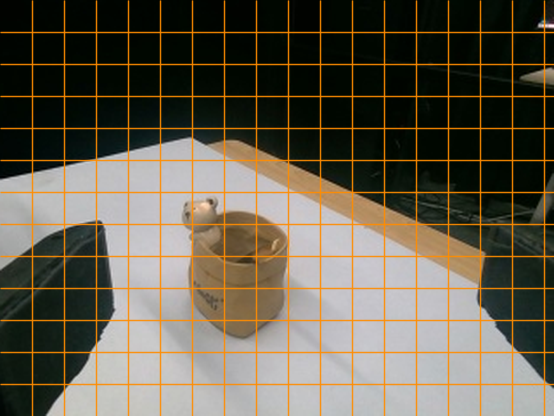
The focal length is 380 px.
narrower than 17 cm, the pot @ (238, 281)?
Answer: Yes.
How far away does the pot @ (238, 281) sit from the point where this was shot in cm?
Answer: Estimated at 27.5 cm.
